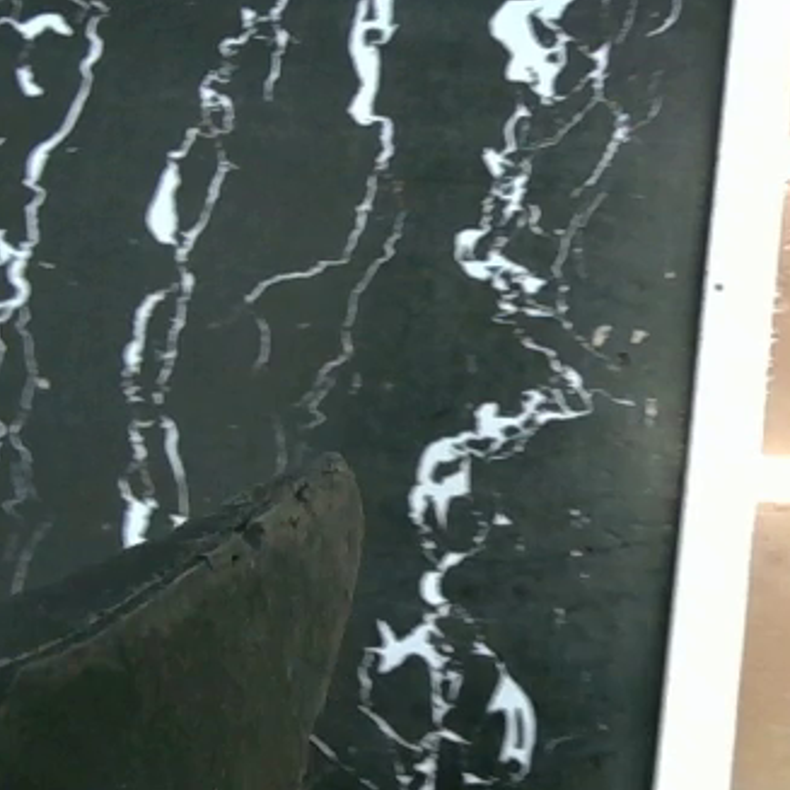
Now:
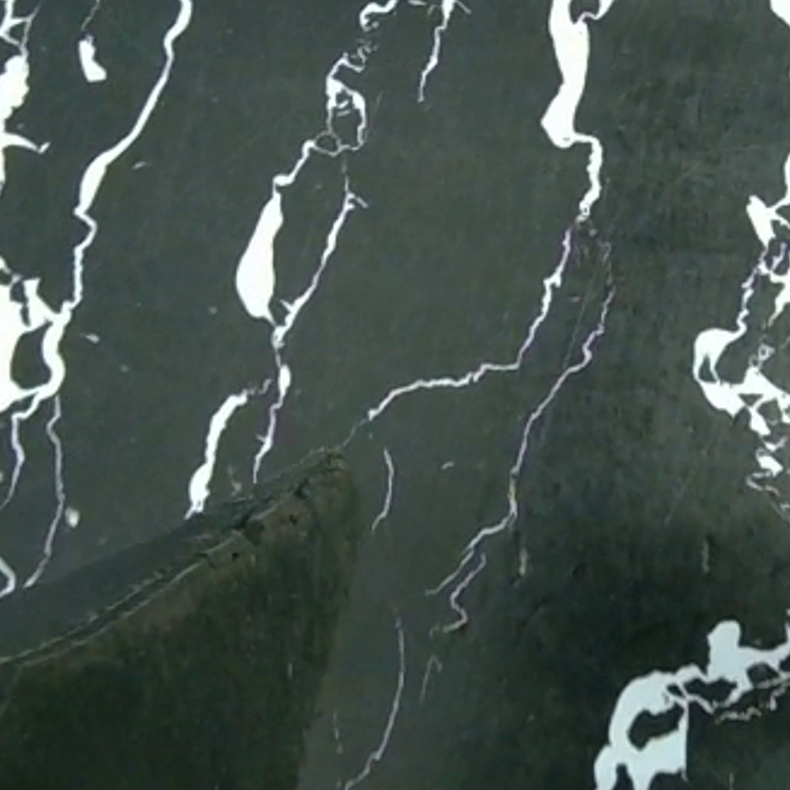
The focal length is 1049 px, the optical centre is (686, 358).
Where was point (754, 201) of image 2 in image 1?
[489, 152]
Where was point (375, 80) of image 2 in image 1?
[236, 88]
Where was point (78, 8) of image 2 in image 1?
[16, 47]
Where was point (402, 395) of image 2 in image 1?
[269, 285]
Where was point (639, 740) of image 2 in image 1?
[437, 479]
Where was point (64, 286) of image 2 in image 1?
[22, 232]
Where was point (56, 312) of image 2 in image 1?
[19, 250]
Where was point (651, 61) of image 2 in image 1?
[418, 69]
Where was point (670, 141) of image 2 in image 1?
[434, 118]
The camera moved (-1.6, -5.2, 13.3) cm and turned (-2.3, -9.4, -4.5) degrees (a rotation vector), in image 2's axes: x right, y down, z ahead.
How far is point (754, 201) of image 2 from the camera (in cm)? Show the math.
Match in image 1: (489, 152)
Lens distortion: small
Without the rotation = (489, 152) rotated by (2.3, 9.4, 4.5) degrees = (680, 103)
Shift in y = 103 - 201 = -98 px
Pixels from centre = 103 - 358 = -255 px
Depth = (focal length * move down - pixels from centre * move ahead) / shift = (1049 * (-5.2) - (-255) * 13.3) / (-98) = (-5454.8 - (-3391.5)) / (-98) = -2063.3 / (-98) = 21.1 cm
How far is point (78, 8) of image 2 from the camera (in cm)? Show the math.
Match in image 1: (16, 47)
Lens distortion: too large to triangulate
Estimated depth ~ 23.5 cm
